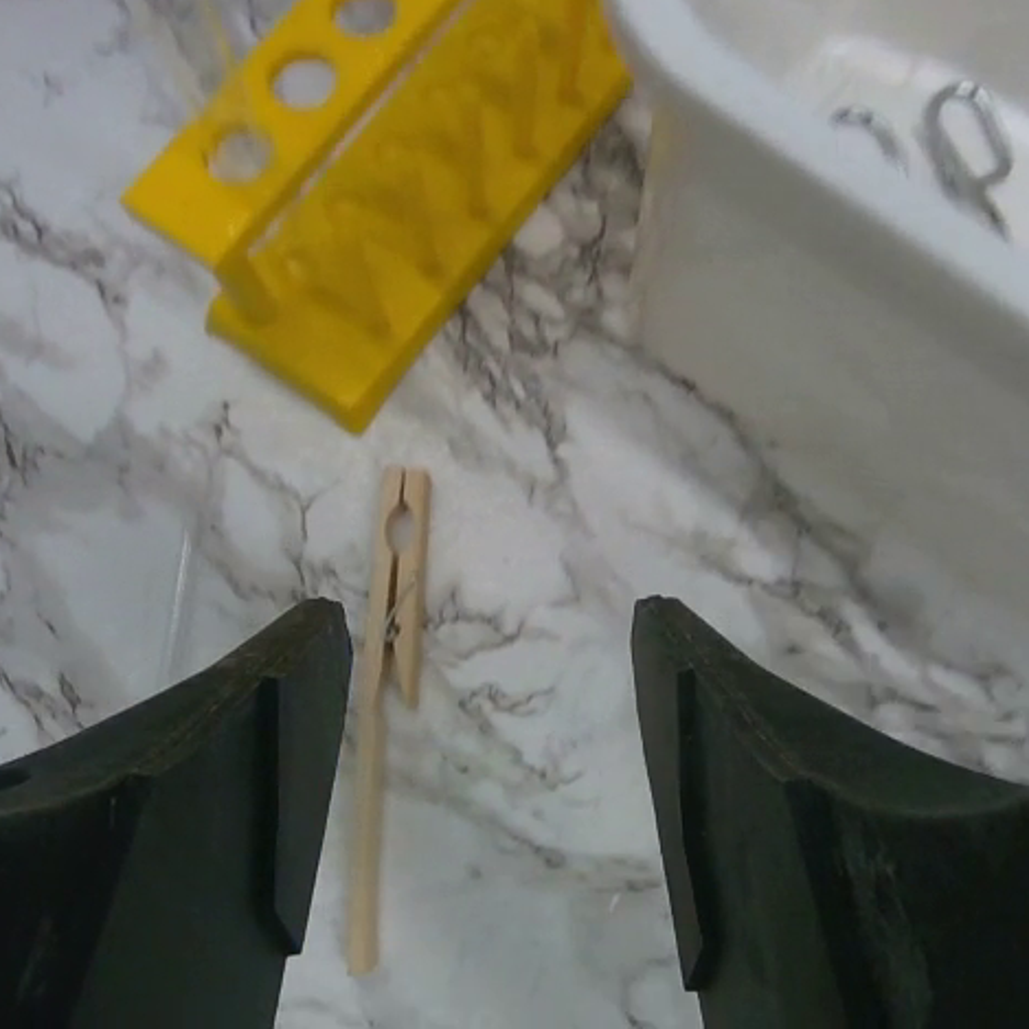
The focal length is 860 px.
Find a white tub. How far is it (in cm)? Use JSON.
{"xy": [999, 409], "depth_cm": 21.0}
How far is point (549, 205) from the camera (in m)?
0.362
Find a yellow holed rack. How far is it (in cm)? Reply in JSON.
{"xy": [391, 194], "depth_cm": 34.3}
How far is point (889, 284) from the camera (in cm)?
18.4
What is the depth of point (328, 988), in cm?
29.8
